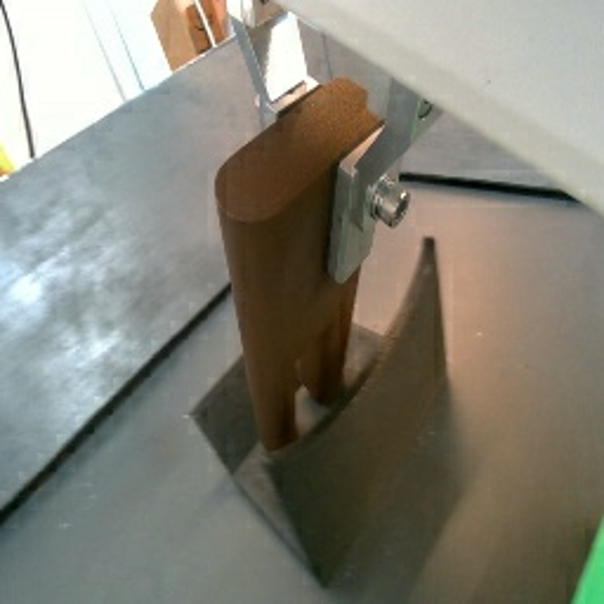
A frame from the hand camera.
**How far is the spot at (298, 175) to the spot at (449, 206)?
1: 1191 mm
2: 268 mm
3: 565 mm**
2

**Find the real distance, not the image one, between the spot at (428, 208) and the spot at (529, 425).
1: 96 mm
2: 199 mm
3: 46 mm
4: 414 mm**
2

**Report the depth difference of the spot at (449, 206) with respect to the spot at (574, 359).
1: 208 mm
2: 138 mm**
2

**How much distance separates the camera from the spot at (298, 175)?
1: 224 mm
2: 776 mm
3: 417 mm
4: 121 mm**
4

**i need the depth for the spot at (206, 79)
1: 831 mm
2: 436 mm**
2

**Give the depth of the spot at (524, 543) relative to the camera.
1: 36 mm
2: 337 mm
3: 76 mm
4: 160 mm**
4

